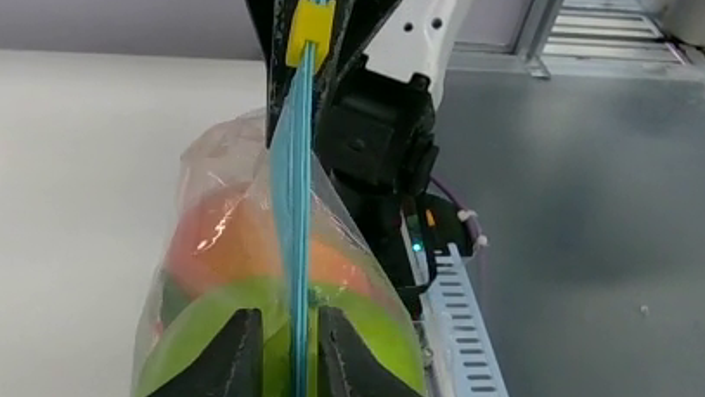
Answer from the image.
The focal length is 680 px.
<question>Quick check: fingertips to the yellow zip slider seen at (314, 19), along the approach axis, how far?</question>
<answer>55mm.</answer>
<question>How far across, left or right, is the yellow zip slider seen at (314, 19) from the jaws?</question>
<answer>Right by 6mm.</answer>
